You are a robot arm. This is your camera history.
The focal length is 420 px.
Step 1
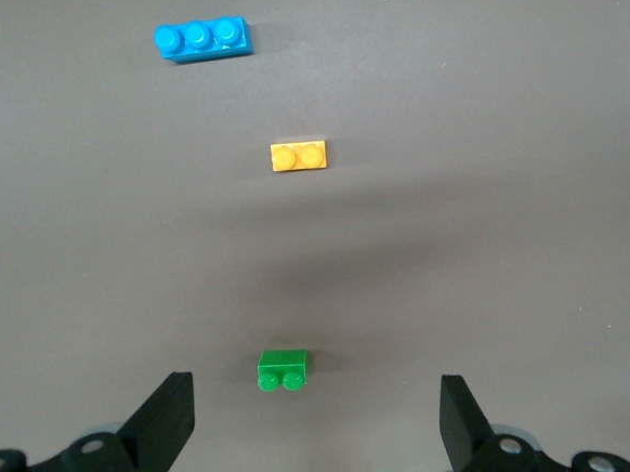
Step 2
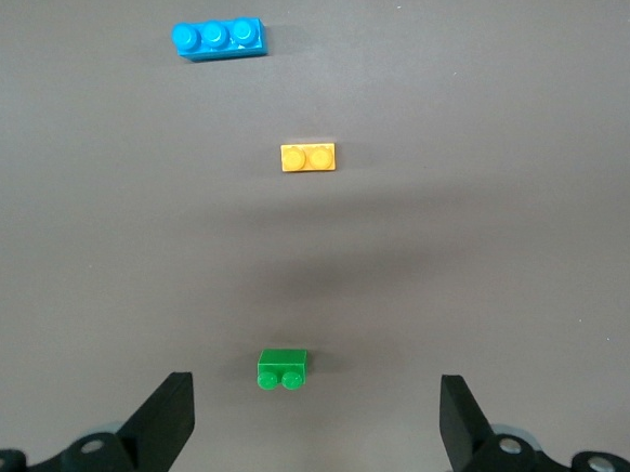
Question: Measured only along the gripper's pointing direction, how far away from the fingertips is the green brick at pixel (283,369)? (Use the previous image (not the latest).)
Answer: 0.374 meters

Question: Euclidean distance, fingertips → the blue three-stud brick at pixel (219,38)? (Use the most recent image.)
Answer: 0.405 meters

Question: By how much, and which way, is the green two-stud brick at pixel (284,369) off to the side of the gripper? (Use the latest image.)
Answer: left by 0.072 meters

